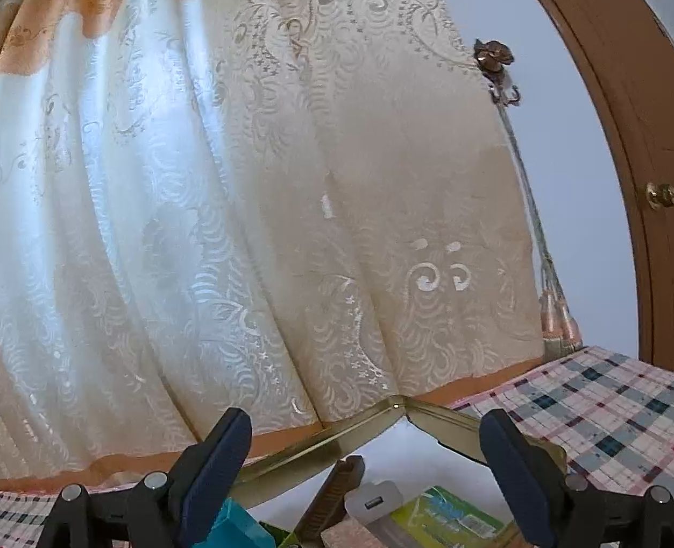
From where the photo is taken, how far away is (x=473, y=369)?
355mm

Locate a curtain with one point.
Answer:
(253, 220)

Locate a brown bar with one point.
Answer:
(334,495)

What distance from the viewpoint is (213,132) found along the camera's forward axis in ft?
1.084

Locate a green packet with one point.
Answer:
(447, 525)

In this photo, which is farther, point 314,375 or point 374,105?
point 314,375

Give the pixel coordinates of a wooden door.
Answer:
(673, 194)

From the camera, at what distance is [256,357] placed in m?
0.328

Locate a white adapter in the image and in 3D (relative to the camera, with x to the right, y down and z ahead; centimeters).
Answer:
[374, 500], at (2.3, 14.9, 18.0)

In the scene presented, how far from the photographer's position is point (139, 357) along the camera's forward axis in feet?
1.031

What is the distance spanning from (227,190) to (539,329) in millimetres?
402

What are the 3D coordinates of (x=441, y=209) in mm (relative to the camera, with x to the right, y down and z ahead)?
(106, -69, 327)

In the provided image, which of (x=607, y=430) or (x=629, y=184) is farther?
(x=629, y=184)

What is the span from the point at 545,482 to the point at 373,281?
0.280 meters

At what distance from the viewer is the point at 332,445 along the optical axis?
0.941ft

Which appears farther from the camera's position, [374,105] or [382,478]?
[374,105]

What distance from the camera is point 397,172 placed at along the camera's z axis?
0.319m

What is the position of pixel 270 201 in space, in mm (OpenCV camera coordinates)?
(-67, -75, 327)

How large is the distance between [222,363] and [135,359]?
10.7 centimetres

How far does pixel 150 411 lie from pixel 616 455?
1.565ft

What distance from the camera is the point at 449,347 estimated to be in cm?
34.3

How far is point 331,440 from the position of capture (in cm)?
28.8
